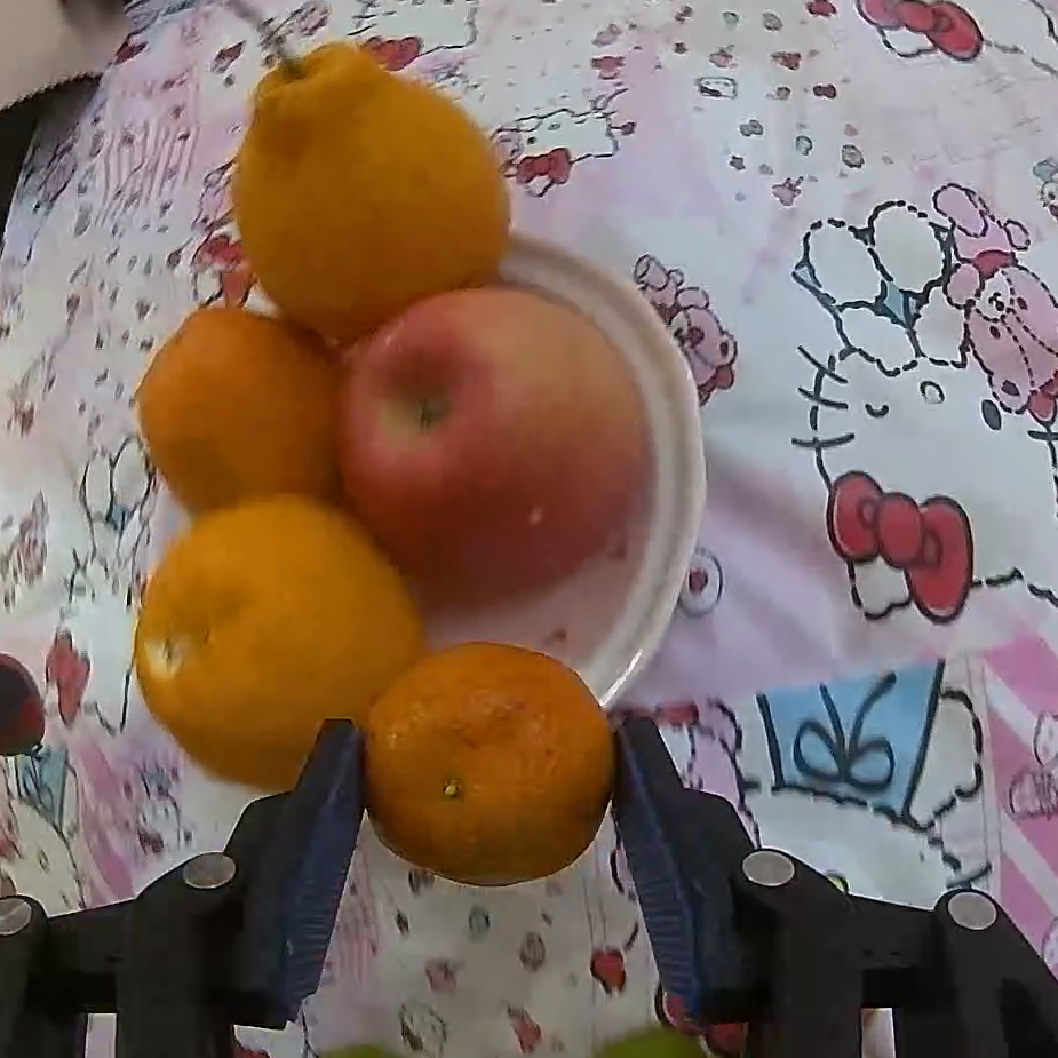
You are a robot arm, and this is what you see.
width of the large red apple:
7.8 centimetres.
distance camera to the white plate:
18.7 centimetres.
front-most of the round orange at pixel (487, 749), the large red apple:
The round orange.
